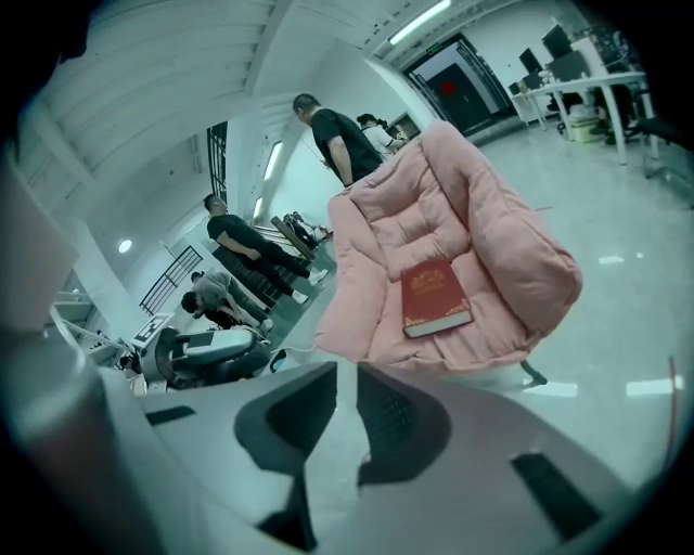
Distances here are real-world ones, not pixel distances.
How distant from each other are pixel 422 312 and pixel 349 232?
0.42 metres

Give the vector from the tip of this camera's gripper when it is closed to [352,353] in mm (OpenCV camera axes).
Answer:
(20, 144, 304)

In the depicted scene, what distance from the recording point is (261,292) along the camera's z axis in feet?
9.21

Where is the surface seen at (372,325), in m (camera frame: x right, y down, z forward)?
(0.071, 0.135, 0.463)

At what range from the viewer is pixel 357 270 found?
560 millimetres

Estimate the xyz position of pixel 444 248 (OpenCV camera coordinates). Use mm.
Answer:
(319, -103, 492)

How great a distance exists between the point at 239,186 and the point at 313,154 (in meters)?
1.68

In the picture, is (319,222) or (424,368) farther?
(319,222)

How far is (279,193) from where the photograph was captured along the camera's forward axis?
12.118ft

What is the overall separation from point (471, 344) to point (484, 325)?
46 millimetres

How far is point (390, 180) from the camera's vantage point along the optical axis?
0.54 metres

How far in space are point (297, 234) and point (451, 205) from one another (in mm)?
3470

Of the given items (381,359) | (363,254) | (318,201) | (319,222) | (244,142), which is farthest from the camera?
(319,222)

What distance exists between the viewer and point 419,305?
1.260ft

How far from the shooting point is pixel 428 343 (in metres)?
0.35

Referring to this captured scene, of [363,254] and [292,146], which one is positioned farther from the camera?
[292,146]

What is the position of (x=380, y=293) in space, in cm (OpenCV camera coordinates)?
(10.8, 4.6, 54.4)

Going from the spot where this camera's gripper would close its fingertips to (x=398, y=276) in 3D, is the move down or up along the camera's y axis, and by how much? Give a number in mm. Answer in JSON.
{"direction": "up", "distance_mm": 63}

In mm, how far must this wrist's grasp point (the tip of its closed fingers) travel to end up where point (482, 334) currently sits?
322

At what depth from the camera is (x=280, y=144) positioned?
2292 millimetres

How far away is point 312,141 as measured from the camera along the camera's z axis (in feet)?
7.83

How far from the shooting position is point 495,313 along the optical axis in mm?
259

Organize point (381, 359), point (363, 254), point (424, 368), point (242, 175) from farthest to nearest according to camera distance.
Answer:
point (242, 175) → point (363, 254) → point (381, 359) → point (424, 368)

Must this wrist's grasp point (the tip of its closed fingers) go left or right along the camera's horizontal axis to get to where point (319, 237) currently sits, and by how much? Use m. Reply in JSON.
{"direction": "left", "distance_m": 0.675}

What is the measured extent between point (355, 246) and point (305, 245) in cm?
294.5

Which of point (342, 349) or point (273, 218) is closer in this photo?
point (342, 349)

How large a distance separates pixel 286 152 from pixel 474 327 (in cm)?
399.2
